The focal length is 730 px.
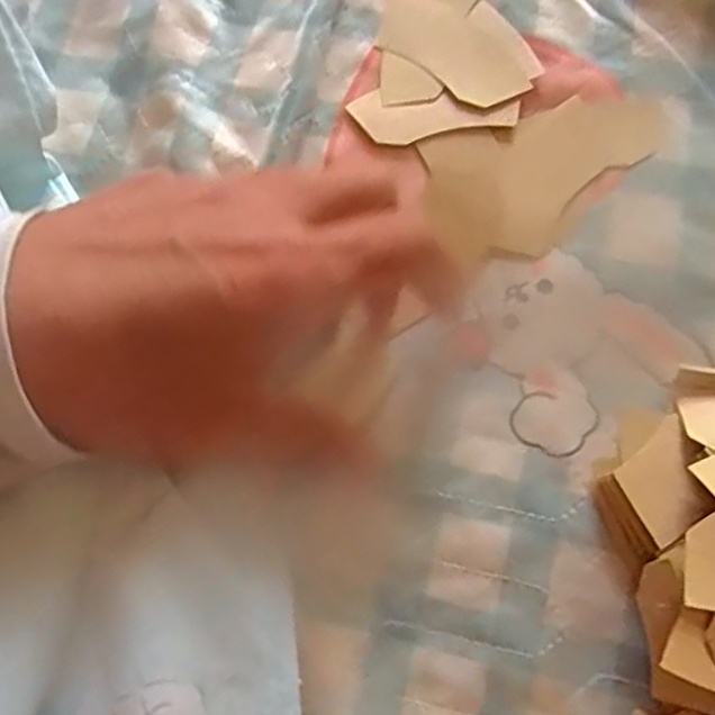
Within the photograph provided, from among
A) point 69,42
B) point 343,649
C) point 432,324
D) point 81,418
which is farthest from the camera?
point 69,42

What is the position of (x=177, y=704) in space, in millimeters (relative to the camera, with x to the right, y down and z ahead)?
(-44, 84, 178)

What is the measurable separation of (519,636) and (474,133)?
0.169 meters

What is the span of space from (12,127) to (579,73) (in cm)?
19.3

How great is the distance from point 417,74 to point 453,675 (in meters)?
0.203

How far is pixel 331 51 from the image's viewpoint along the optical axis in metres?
0.267

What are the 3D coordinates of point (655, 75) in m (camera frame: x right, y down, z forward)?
(0.107, -0.101, 0.262)

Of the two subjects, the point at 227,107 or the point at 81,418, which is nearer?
the point at 81,418

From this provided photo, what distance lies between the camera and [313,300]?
0.191 m

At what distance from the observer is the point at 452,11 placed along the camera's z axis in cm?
27.0

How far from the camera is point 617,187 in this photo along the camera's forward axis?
25.2 cm

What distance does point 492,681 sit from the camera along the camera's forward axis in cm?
21.8

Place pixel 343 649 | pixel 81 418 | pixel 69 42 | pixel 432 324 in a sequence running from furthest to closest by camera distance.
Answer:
pixel 69 42 > pixel 432 324 > pixel 343 649 > pixel 81 418

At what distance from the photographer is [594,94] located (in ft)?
0.858

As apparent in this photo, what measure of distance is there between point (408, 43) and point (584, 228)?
9.4 cm

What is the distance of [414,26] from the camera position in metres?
0.270

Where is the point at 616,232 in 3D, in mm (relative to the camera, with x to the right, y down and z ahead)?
(88, -43, 249)

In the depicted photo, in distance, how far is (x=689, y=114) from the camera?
258 millimetres

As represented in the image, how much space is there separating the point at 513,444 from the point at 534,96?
0.410 ft

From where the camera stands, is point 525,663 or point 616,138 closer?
point 525,663

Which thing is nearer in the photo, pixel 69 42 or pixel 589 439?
pixel 589 439

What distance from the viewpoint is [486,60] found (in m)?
0.264

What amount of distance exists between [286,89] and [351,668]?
0.645ft
